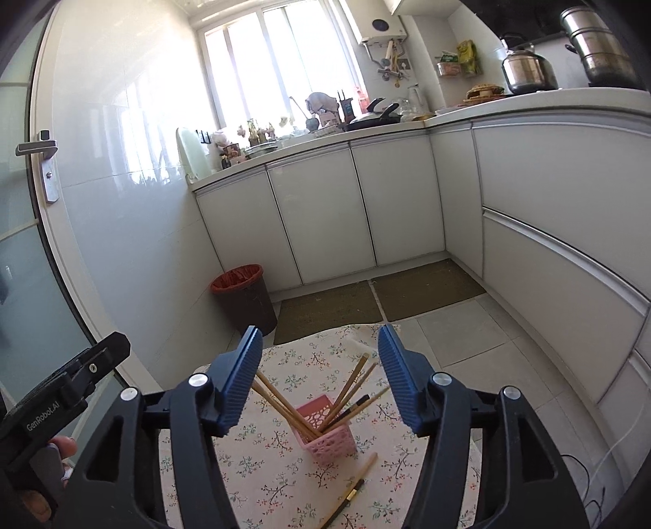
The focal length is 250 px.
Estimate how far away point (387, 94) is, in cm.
133.9
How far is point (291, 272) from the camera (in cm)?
128.7
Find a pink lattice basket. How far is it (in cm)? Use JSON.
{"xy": [337, 443], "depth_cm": 30.0}
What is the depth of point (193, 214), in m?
1.072
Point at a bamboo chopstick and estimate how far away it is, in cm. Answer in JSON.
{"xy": [360, 408], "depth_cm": 25.8}
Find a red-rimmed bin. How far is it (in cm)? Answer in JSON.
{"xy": [240, 289], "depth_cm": 99.7}
